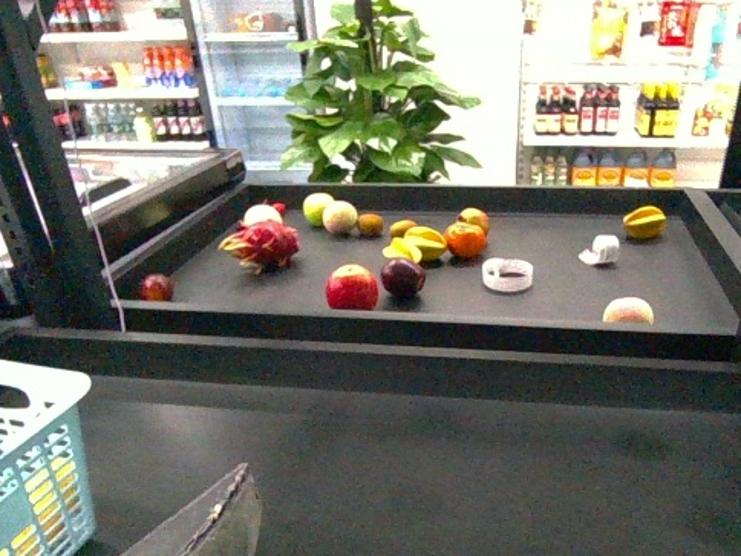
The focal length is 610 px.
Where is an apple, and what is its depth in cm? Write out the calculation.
Location: (349, 288)
Edges: (327, 285), (377, 287)
Size in the image = √((377 − 327)² + (287 − 285)²) = 50 px
True size ≈ 8.9 cm
Distance = focal length × true size ÷ size in the image = 610 × 8.9 ÷ 50 = 108.6 cm
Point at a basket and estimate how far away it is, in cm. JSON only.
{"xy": [23, 510], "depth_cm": 52.4}
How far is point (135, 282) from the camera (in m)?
1.144
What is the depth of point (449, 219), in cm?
150.8
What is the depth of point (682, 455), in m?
0.768
